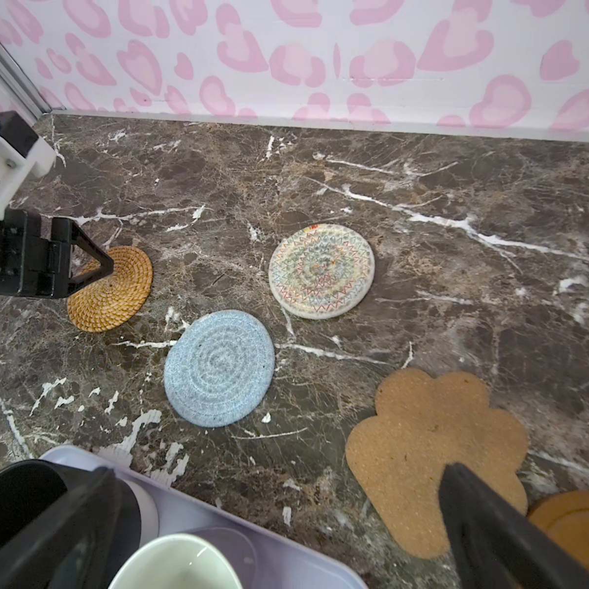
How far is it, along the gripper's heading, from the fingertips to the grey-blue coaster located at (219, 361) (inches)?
7.5 in ahead.
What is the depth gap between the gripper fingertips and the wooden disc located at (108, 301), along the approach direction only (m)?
0.271 m from the fingertips.
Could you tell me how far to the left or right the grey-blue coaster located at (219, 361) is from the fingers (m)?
Should be 0.051 m left.
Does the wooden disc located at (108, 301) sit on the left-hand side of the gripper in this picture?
Yes
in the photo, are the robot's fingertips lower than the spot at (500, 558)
No.
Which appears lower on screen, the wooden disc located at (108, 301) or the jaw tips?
In the shot, the jaw tips appear lower than the wooden disc located at (108, 301).
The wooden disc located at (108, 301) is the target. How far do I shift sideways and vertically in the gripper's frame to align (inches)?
Move 7.3 in left and 3.5 in down.
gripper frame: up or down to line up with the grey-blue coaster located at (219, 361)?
Move down.
